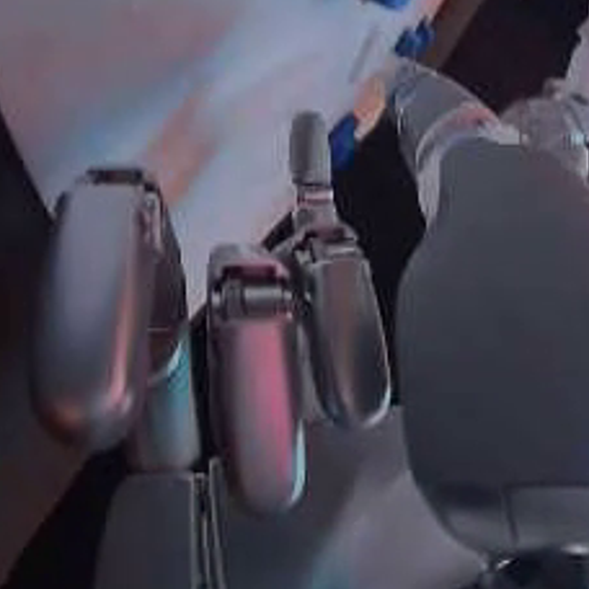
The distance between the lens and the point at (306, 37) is 16cm.
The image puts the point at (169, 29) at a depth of 9cm.
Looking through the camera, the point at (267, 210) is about 32cm away.
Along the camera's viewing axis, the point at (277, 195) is 31cm out.
